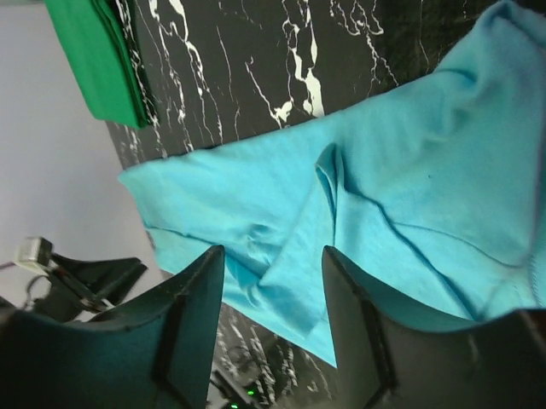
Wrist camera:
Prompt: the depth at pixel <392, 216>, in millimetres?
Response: It's about 180 mm away.

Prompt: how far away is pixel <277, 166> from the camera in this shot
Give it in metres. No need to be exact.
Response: That's 0.24 m.

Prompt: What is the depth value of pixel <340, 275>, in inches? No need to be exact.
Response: 4 in or so.

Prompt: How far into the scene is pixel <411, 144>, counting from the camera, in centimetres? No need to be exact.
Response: About 15 cm from the camera.

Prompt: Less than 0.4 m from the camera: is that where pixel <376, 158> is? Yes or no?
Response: yes

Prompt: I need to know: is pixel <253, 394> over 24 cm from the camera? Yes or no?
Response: yes

